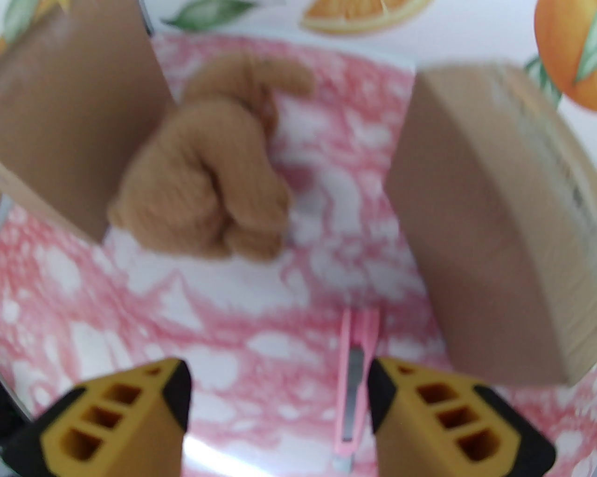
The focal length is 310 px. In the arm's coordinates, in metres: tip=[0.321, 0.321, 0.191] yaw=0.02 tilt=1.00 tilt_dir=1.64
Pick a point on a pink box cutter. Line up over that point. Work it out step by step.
Pink box cutter: pixel (354, 387)
Going straight down, the gripper lands at: (299, 381)
Offset right in the picture ≈ 0.049 m
Offset up in the picture ≈ -0.009 m
Picture right, in the arm's axes = (cos(yaw), sin(yaw)) = (cos(0.02), sin(0.02)) = (1.000, 0.020)
Picture up, in the arm's axes = (-sin(yaw), cos(yaw)) = (-0.020, 1.000)
Move = offset right * picture right + offset up * picture up = 0.049 * (1.000, 0.020) + (-0.009) * (-0.020, 1.000) = (0.049, -0.008) m
Target = tip + move = (0.321, 0.321) + (0.049, -0.008) = (0.370, 0.313) m
Length of the move = sqrt(0.049^2 + (-0.008)^2) = 0.050 m
Lined up to begin with (within 0.02 m)? 0.050 >= 0.02, so no
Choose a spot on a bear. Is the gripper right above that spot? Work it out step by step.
Bear: pixel (205, 187)
Going straight down, the gripper lands at: (299, 381)
Offset right in the picture ≈ -0.058 m
Offset up in the picture ≈ 0.124 m
Picture right, in the arm's axes = (cos(yaw), sin(yaw)) = (cos(0.02), sin(0.02)) = (1.000, 0.020)
Picture up, in the arm's axes = (-sin(yaw), cos(yaw)) = (-0.020, 1.000)
Move = offset right * picture right + offset up * picture up = -0.058 * (1.000, 0.020) + 0.124 * (-0.020, 1.000) = (-0.060, 0.123) m
Target = tip + move = (0.321, 0.321) + (-0.060, 0.123) = (0.261, 0.444) m
Length of the move = sqrt((-0.060)^2 + 0.123^2) = 0.137 m
Lined up (within 0.02 m)? 0.137 >= 0.02, so no
